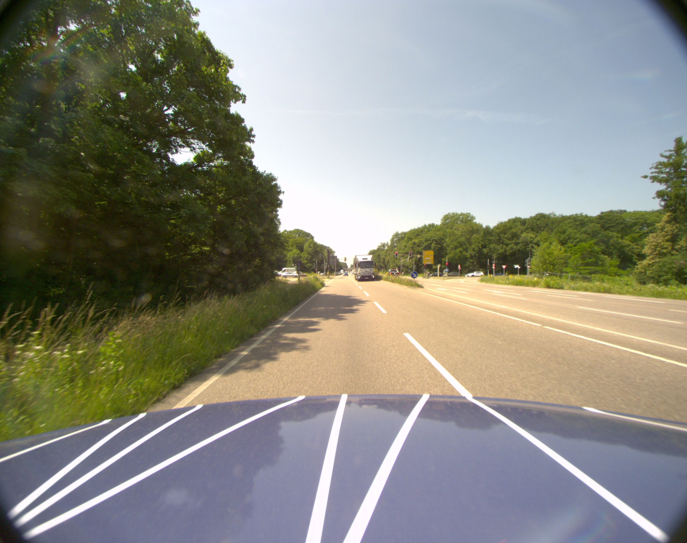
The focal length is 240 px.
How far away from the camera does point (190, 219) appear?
27.2 ft

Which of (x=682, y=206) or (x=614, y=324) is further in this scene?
(x=682, y=206)

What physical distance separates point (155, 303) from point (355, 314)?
391 inches

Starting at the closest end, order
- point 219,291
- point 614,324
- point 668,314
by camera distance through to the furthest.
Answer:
point 614,324 → point 668,314 → point 219,291

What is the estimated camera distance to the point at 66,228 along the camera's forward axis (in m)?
10.8

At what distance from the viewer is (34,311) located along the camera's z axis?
7697mm

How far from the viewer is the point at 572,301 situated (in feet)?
45.5

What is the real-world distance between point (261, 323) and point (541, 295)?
62.1 ft

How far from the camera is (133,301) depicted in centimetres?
1175

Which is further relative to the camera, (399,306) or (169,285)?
(169,285)

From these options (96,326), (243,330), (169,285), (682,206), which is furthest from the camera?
(682,206)

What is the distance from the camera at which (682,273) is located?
103 feet

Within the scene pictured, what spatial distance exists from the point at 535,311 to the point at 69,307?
19.0 meters

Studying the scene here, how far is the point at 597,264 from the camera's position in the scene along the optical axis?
144 ft

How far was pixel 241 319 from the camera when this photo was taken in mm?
7354

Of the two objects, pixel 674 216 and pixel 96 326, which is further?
pixel 674 216

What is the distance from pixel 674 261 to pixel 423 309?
4611 cm

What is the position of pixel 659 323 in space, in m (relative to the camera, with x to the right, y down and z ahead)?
(10.17, 1.57, 7.79)

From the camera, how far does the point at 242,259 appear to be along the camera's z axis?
16.9m

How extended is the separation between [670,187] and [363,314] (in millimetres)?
55684

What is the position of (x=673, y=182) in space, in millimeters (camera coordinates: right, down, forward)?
(48331, -13395, 35435)

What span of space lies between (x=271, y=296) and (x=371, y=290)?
10.7 meters

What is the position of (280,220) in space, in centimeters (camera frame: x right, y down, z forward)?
(-672, -558, 2508)
